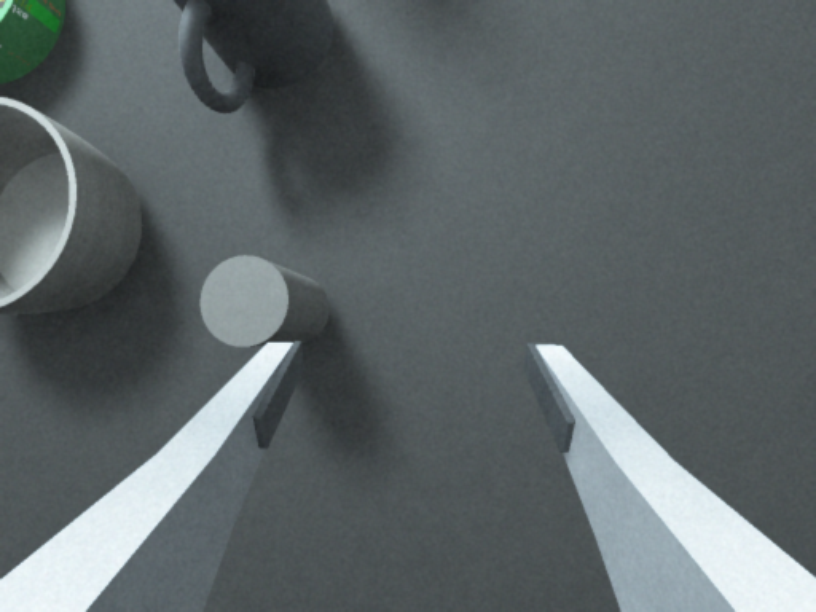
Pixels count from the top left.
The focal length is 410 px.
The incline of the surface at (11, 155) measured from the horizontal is 81°.
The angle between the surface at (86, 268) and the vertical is 4°.
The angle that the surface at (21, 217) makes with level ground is 0°.
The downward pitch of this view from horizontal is 84°.
